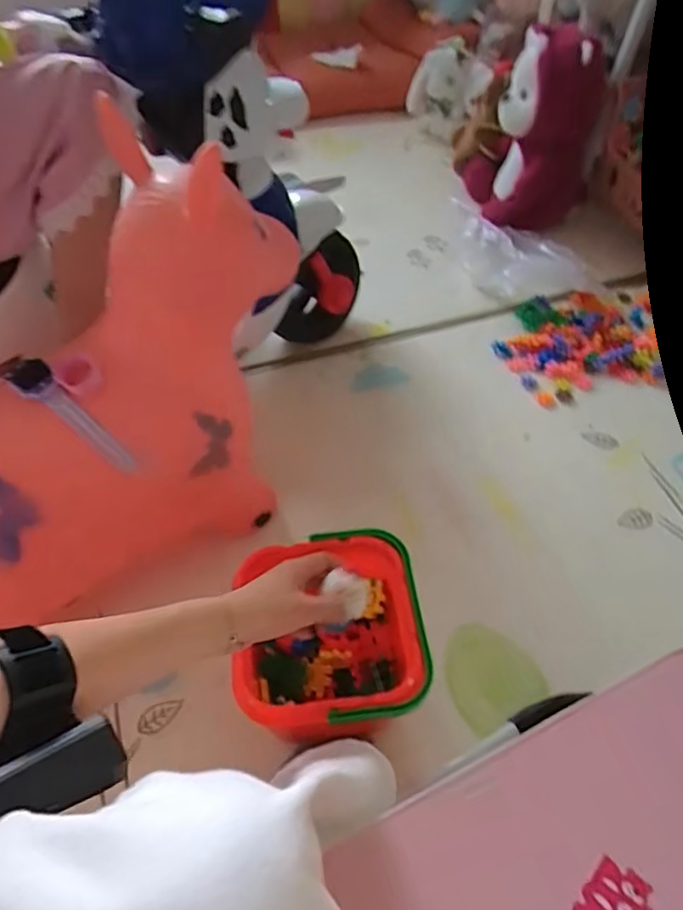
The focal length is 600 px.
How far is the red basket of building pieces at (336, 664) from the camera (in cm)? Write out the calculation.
Opposite edges: (329, 532), (329, 739)
True span ~ 21.1 cm
Span in pixels = 739 - 532 = 207 px
Depth = focal length * true span / span in pixels = 600 * 21.1 / 207 = 61.2 cm
